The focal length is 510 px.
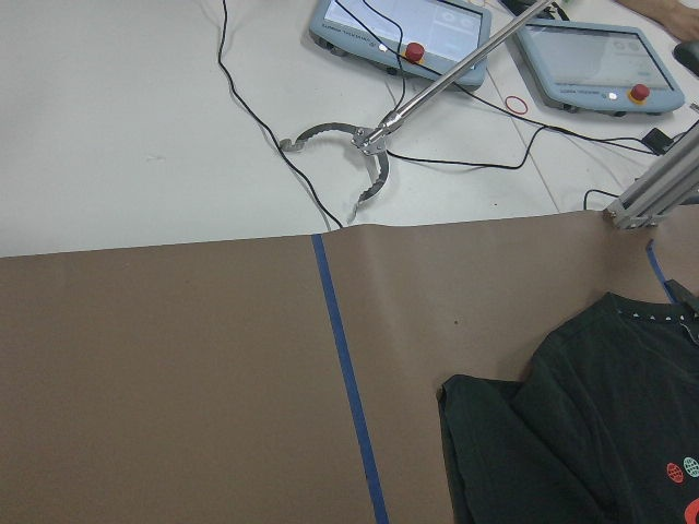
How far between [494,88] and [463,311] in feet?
1.712

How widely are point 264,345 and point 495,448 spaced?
0.221 metres

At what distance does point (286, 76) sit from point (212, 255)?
1.347ft

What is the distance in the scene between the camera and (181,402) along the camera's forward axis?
0.411m

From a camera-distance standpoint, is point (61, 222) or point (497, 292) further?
point (61, 222)

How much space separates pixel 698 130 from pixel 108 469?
611mm

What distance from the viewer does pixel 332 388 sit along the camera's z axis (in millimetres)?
444

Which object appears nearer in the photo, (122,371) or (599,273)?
(122,371)

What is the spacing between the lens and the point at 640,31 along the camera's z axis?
39.77 inches

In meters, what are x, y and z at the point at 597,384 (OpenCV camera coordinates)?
(0.244, 0.118, 0.499)

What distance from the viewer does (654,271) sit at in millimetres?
596

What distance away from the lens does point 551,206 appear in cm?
76.3

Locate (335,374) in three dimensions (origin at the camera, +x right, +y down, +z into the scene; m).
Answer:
(-0.013, 0.098, 0.450)

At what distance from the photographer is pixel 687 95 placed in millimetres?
999

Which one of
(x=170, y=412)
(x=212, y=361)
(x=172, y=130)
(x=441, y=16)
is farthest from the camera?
(x=441, y=16)

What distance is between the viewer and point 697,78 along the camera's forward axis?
1040 millimetres

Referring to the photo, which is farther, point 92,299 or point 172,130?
point 172,130

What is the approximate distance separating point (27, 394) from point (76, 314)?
0.235 feet

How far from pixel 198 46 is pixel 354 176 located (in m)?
0.322

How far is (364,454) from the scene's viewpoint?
42.1 centimetres

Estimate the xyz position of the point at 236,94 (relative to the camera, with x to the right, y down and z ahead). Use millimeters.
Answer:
(-165, -248, 739)

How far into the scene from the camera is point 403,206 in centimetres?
69.9

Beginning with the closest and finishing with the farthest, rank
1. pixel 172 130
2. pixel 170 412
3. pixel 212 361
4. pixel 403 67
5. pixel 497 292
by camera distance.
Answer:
pixel 170 412
pixel 212 361
pixel 497 292
pixel 172 130
pixel 403 67
